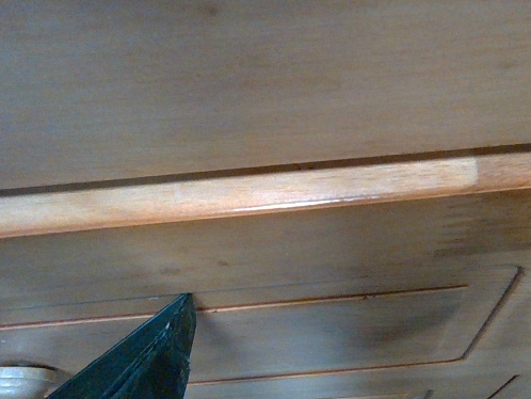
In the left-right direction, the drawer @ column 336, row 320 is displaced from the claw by 0.2 inches left.
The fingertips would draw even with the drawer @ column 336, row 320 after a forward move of 0.3 inches.
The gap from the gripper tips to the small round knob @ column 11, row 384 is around 4.2 inches.
